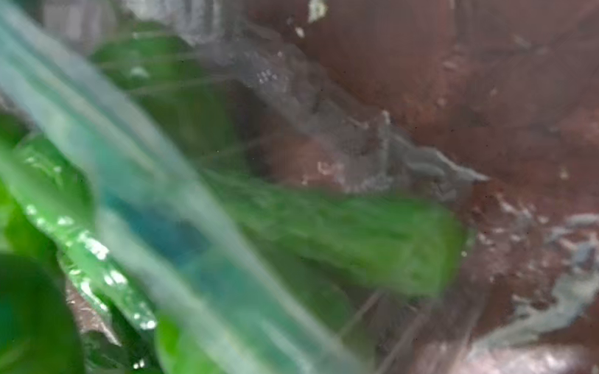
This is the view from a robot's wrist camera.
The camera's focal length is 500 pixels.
How far from the camera would you say the spot at pixel column 413, row 137 is?
=> About 0.091 meters.
I want to know how far the spot at pixel column 524, row 213 is from the camera.
=> About 0.079 meters.
need distance the spot at pixel column 524, row 213 to the spot at pixel column 500, row 306
=> About 0.019 meters.
How far back from the lens is the spot at pixel column 333, row 108?
=> About 0.101 meters.
